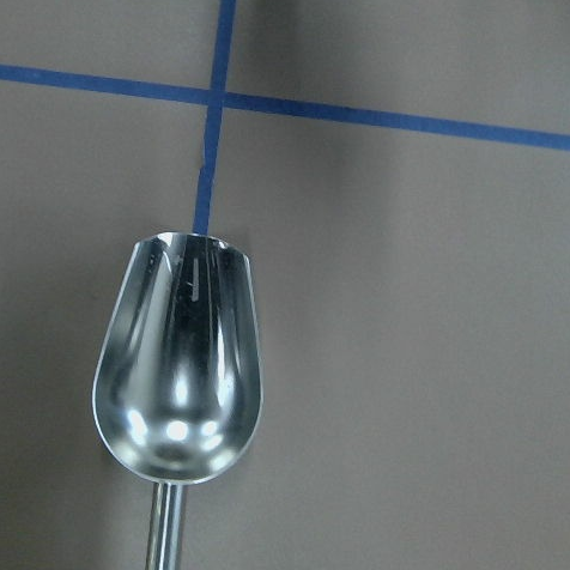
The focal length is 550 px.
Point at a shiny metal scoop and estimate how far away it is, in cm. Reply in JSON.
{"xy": [177, 383], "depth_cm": 32.5}
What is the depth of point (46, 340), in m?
0.36
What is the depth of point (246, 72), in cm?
36.3
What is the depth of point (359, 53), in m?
0.36
